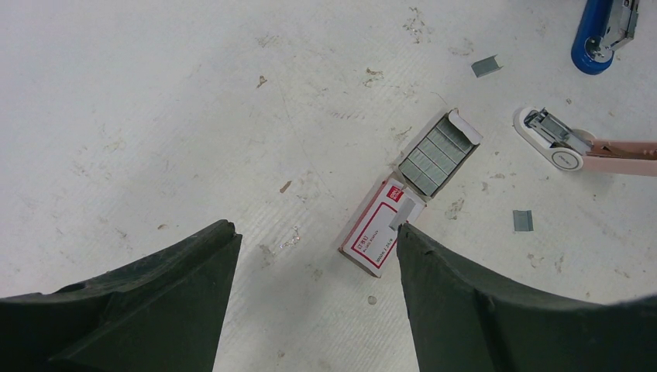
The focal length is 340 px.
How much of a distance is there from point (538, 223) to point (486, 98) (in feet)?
0.389

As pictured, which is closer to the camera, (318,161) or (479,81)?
(318,161)

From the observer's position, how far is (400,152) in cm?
28.2

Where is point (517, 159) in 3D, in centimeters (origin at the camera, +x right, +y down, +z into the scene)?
(16.8, -2.7, 29.3)

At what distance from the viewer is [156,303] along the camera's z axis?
0.080m

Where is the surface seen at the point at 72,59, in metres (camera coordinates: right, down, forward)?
(-0.205, -0.105, 0.267)

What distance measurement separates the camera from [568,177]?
0.294 metres

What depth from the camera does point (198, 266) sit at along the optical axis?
4.14 inches

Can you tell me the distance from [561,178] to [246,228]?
10.79 inches

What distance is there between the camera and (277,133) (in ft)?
0.898

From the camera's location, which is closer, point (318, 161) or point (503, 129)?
point (318, 161)

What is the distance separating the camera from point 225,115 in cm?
27.2

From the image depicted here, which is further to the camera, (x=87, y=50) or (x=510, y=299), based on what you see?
(x=87, y=50)

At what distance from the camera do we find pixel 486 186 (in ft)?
0.933

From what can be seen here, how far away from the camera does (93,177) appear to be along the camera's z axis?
0.825ft

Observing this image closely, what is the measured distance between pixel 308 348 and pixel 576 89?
0.334m

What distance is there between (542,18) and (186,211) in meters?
0.376

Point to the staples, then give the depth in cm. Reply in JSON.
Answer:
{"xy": [434, 151], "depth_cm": 27.8}
